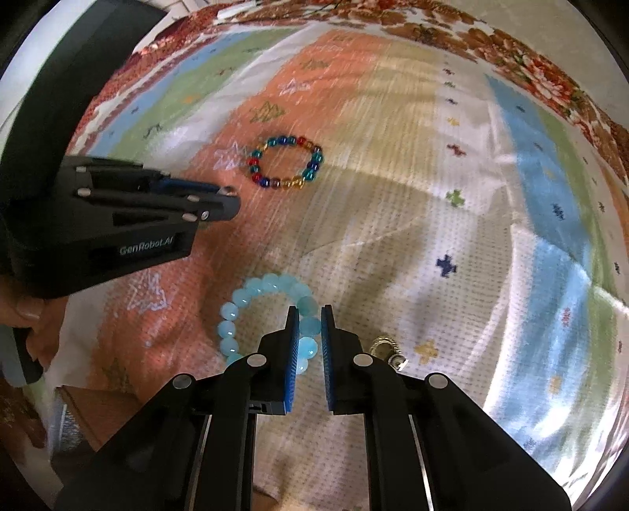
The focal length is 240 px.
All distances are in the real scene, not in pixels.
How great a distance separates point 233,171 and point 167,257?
0.124 metres

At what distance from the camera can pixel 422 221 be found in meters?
0.157

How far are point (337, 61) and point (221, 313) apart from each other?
0.354m

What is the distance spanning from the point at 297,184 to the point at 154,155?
0.571 ft

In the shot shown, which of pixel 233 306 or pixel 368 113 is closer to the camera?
pixel 233 306

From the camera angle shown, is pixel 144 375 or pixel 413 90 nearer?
pixel 144 375

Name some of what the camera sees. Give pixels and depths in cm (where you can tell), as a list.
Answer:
- small gold earring (387, 347): 12.9 cm
- light-blue bead bracelet (256, 298)

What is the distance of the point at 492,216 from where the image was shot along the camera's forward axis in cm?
15.3

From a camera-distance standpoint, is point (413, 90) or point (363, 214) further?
point (413, 90)

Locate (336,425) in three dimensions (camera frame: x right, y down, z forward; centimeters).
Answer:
(1.3, 9.6, 11.4)

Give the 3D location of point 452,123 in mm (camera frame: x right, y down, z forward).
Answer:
(149, -144, 199)

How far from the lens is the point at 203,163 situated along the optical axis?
19.6 cm

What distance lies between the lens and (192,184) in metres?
0.148

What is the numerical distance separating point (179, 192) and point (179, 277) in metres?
0.060

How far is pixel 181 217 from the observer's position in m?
0.092

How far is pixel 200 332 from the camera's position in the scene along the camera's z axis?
5.47 inches

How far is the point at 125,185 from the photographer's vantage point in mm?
112

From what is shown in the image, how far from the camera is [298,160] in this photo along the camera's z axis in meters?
0.187
